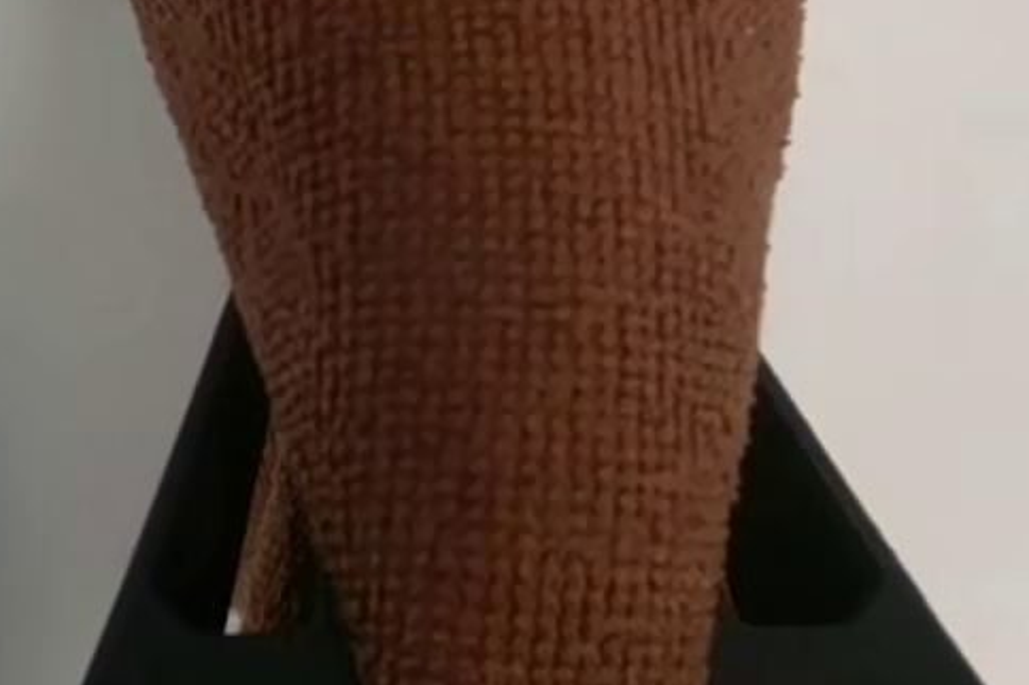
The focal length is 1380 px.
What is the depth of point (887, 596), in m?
0.080
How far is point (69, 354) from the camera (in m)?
0.314
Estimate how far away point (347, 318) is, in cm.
7.7
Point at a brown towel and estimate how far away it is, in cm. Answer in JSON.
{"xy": [456, 115], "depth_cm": 7.5}
